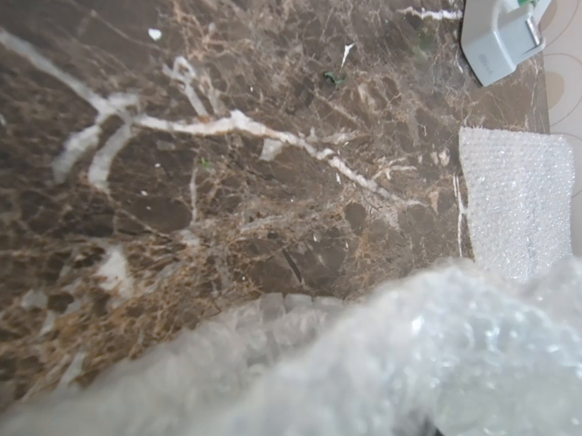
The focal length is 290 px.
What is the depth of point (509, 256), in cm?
26.7
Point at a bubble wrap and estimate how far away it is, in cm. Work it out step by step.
Location: (518, 166)
Endpoints: (516, 132), (516, 279)
Size in the image = 279 − 132 = 147 px
Physical size ≈ 13.8 cm
Distance = focal length × physical size / size in the image = 290 × 13.8 / 147 = 27.2 cm
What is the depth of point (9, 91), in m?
0.077
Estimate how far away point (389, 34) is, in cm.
18.0
